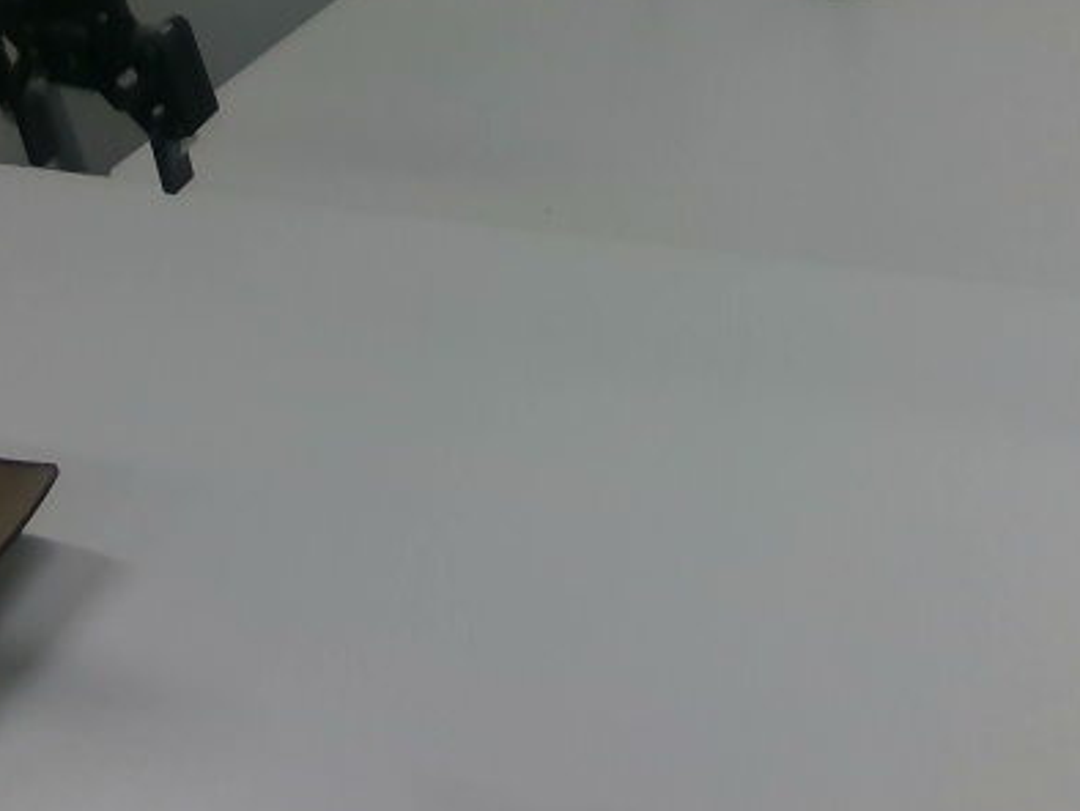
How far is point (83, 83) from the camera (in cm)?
90.2
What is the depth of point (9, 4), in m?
0.849
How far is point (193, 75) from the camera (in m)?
0.887
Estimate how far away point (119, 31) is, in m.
0.873
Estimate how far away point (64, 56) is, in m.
0.883
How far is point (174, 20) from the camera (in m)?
0.873
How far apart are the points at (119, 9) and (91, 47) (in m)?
0.027
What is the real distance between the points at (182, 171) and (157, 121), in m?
0.036
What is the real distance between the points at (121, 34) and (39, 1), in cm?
4.8
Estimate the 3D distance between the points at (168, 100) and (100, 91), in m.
0.041
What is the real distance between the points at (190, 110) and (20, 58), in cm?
9.8
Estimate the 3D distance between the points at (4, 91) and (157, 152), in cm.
9.9
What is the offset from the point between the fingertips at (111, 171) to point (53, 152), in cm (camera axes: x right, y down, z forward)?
-3.8, -1.3, 1.8
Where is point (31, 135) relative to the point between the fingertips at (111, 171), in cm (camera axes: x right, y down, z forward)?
-4.5, -2.0, -0.3
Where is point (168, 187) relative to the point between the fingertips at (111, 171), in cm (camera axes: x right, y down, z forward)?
3.9, 1.2, -2.8
